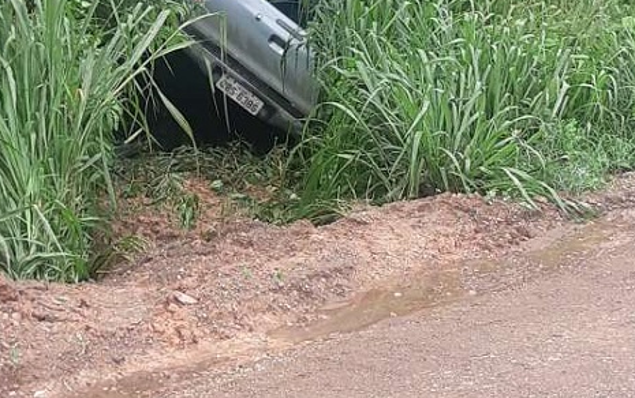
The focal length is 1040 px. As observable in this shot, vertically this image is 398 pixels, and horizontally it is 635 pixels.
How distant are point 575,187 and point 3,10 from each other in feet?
9.76

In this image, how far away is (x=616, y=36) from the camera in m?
6.65

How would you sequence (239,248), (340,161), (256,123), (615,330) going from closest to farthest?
(615,330)
(239,248)
(340,161)
(256,123)

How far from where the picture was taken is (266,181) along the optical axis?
6.58 m

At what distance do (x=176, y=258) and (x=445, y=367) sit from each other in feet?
4.98

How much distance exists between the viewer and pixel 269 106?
658 centimetres

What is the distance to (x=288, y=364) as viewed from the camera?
383 centimetres

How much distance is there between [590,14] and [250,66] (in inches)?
90.2

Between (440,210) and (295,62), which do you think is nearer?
(440,210)

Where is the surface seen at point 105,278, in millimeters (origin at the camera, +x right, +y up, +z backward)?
(-913, -344, -4614)

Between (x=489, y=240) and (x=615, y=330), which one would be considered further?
(x=489, y=240)

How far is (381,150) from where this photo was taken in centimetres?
560

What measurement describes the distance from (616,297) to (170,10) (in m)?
2.56

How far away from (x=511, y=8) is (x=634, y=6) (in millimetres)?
1307

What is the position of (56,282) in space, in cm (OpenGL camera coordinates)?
(-103, -33, -425)

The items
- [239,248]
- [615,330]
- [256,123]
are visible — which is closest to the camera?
[615,330]

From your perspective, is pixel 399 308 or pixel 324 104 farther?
pixel 324 104

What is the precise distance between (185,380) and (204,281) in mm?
698

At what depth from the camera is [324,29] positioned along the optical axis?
6.26 m

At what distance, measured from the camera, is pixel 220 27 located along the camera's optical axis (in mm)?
6460

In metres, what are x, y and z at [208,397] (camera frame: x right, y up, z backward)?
(-0.37, -0.67, -3.59)

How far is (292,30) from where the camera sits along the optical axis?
21.3ft

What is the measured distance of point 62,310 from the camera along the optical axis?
393cm
